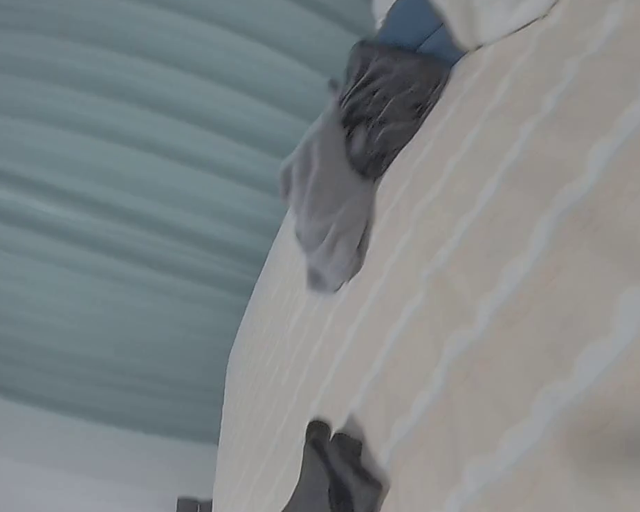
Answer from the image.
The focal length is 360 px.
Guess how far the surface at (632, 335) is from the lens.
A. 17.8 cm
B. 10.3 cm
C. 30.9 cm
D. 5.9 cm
B
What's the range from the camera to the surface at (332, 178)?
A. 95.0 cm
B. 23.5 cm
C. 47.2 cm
C
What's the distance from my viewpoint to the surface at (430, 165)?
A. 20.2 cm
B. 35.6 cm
B
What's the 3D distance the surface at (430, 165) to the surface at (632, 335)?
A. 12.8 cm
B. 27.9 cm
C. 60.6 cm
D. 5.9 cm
B
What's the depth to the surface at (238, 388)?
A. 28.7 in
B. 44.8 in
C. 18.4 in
B
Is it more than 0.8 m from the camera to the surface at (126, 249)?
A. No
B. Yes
B
